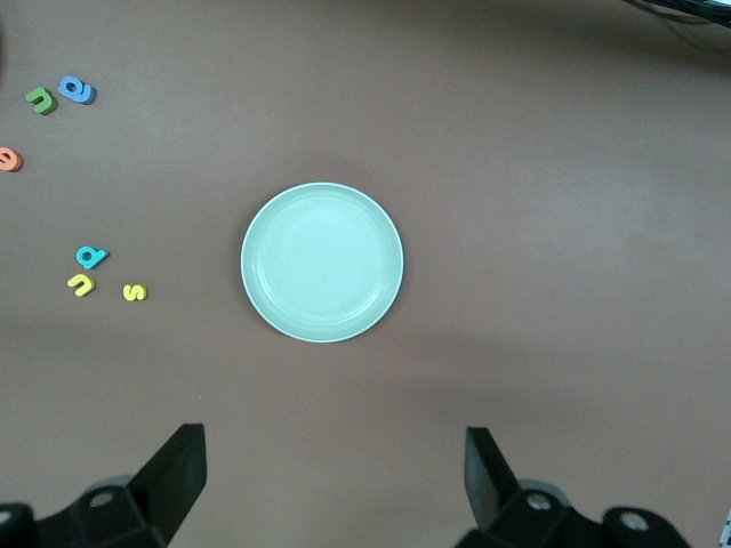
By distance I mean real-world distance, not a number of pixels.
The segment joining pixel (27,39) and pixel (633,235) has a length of 79 centimetres.
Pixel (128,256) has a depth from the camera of 54 centimetres.
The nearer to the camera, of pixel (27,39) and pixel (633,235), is pixel (27,39).
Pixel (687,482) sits 66 centimetres from the camera.
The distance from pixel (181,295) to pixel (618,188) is 59 centimetres.
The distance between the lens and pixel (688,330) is 63 centimetres.
